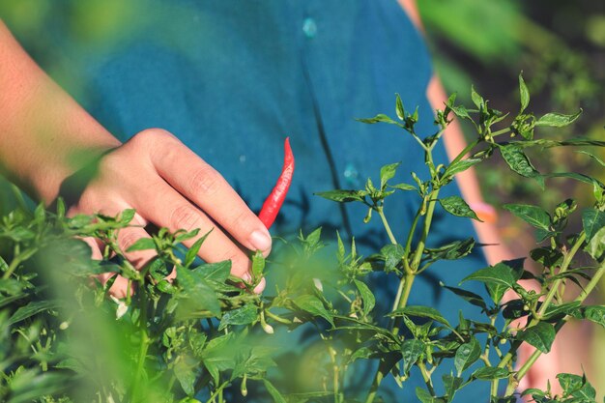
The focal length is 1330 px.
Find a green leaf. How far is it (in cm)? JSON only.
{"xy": [421, 313], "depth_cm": 76.6}
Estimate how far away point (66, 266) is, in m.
0.67
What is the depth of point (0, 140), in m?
0.97
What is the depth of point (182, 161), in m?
0.89
